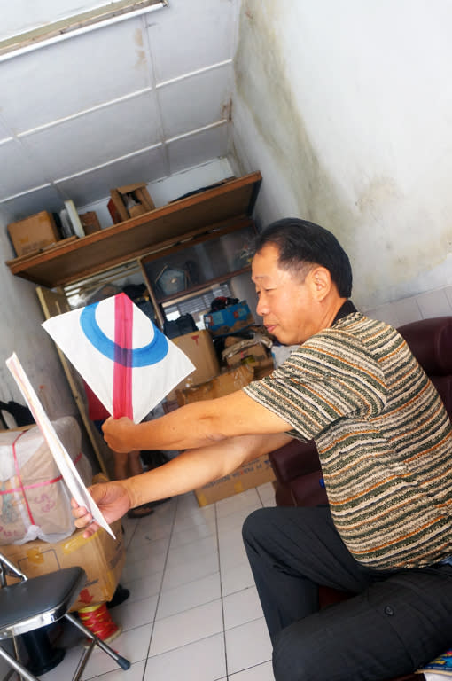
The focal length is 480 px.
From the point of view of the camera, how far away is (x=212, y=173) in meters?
5.00

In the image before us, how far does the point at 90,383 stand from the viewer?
3.52 ft

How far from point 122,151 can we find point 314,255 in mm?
3439

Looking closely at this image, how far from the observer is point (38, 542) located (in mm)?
2145

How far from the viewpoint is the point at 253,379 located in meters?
3.87

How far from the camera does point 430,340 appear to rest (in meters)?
1.65

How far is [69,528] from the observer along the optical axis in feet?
6.89

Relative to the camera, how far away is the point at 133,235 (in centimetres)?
429

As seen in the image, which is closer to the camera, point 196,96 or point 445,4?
point 445,4

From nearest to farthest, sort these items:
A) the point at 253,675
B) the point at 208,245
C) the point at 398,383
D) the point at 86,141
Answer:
the point at 398,383 < the point at 253,675 < the point at 86,141 < the point at 208,245

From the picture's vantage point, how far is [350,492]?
2.98 ft

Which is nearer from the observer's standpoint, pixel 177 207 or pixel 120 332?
pixel 120 332

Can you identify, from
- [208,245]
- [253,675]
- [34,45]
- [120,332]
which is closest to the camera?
[120,332]

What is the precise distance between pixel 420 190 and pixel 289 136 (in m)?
1.44

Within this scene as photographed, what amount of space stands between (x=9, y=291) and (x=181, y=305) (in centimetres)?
174

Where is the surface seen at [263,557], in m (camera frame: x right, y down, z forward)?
(0.09, 0.51, 1.12)

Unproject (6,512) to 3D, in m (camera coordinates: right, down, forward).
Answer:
(-0.95, 0.75, 2.06)

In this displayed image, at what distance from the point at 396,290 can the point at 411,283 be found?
0.18 meters

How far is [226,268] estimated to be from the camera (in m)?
4.86

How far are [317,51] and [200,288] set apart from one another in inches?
115

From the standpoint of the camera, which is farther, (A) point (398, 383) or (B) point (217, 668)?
(B) point (217, 668)

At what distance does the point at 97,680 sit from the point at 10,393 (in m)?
1.84

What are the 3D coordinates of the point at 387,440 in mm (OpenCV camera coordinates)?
(309, 191, 910)
